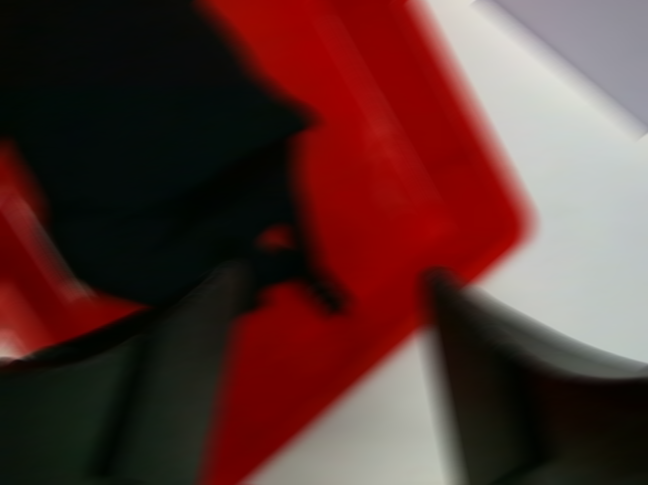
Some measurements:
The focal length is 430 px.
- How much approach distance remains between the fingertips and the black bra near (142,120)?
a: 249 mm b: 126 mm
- b
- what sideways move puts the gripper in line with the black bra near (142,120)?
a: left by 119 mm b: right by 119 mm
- a
